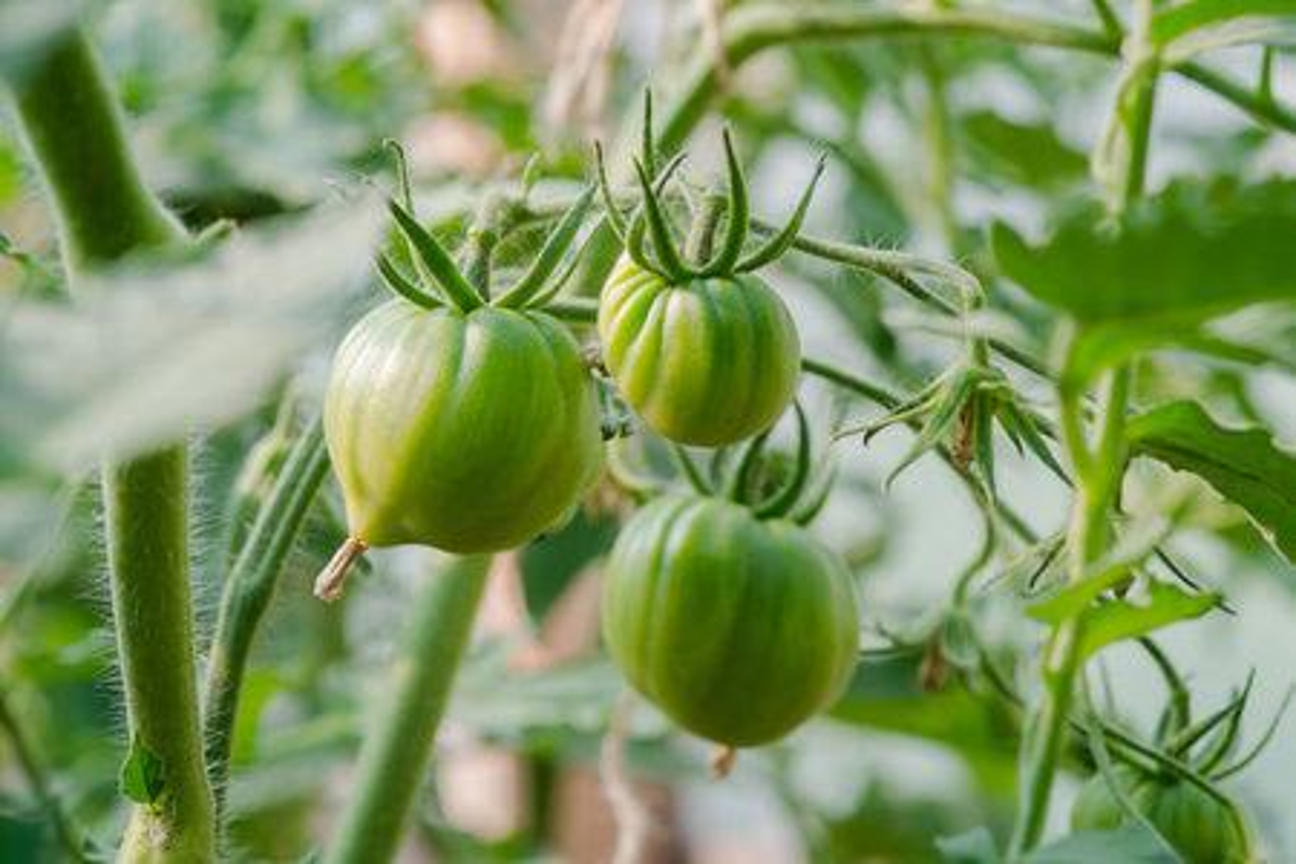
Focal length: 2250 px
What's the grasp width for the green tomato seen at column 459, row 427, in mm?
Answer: 47 mm
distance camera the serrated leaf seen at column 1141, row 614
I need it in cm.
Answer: Maybe 38.1 cm.
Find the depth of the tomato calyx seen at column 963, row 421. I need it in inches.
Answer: The tomato calyx seen at column 963, row 421 sits about 15.6 in away.
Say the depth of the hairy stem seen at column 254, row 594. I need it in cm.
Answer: Approximately 43.2 cm.
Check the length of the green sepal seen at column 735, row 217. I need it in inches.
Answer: Best guess, 1.0 in.
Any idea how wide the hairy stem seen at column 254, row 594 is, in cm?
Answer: The hairy stem seen at column 254, row 594: about 0.9 cm.
